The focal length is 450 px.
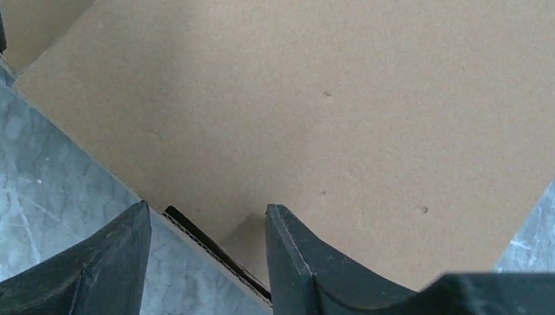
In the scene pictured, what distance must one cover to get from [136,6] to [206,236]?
7.7 cm

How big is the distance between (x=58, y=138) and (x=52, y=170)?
0.015 m

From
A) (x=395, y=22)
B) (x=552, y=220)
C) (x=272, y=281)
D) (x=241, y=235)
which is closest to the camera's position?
(x=272, y=281)

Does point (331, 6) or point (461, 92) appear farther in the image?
point (461, 92)

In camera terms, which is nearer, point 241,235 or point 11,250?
point 241,235

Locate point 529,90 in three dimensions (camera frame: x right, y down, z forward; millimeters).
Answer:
(103, -27, 194)

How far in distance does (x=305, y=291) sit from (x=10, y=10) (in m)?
0.174

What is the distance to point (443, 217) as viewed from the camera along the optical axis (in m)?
0.178

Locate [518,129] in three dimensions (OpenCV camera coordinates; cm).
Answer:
(9.7, -1.1, 19.3)

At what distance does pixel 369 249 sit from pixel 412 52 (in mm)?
75

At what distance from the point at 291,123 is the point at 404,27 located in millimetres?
58

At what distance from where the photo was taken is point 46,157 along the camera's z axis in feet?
0.607

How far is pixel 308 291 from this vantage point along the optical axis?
0.078 meters

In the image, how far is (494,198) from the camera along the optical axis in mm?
188

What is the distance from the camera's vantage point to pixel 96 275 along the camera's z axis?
0.083m

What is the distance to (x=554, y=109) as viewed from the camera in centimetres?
20.0

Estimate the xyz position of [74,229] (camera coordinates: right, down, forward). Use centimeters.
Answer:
(-9.1, 3.2, 18.9)

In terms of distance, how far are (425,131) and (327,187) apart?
0.046 m

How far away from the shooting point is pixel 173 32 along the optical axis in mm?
140

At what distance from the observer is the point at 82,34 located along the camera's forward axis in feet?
0.425

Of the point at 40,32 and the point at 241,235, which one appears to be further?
the point at 40,32

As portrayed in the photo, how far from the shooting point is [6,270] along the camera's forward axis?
178 mm

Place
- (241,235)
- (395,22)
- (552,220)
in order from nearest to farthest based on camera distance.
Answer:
(241,235), (395,22), (552,220)
